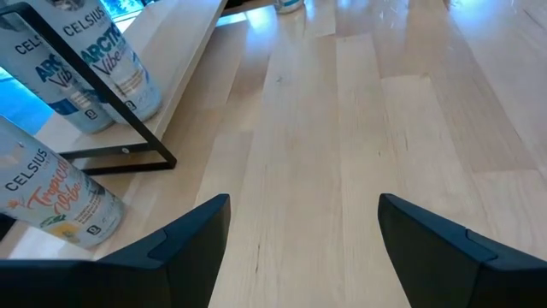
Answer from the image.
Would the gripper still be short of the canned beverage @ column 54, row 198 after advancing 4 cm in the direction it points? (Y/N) Y
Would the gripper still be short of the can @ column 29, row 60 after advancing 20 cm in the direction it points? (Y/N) N
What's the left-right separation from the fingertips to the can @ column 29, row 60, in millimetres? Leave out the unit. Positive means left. 223
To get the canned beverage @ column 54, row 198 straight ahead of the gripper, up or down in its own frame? down
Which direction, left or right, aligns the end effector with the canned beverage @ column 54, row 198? left
